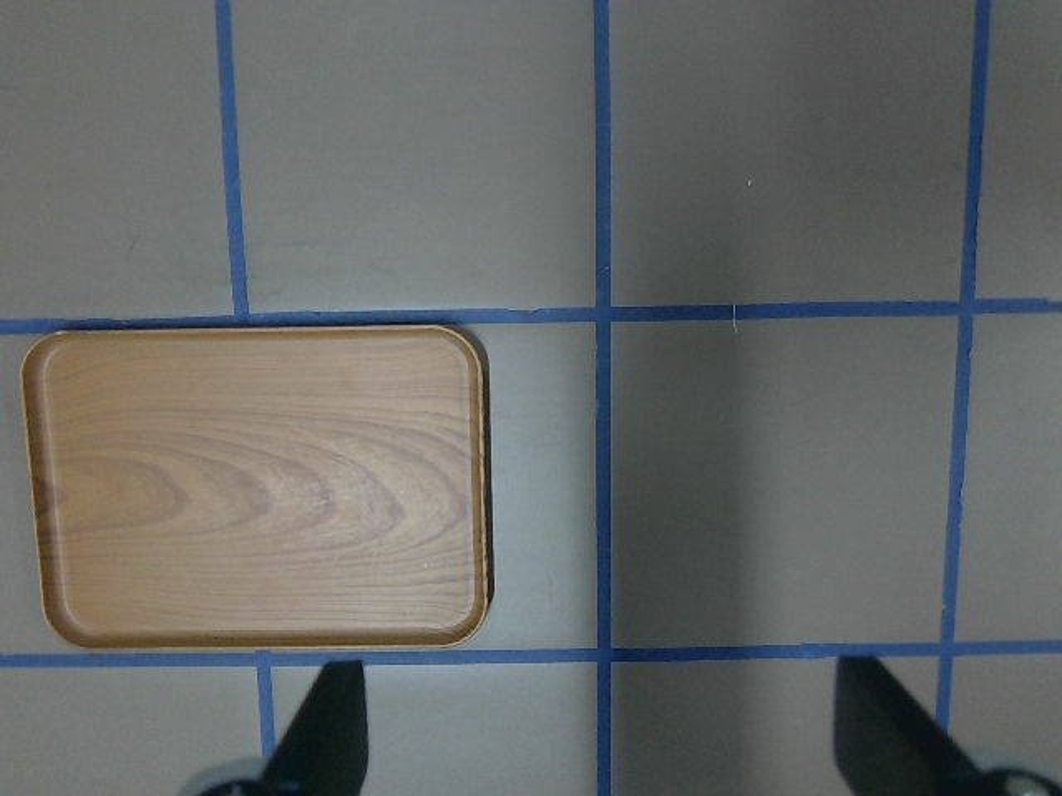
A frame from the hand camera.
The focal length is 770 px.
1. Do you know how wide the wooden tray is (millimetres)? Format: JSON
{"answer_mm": 311}
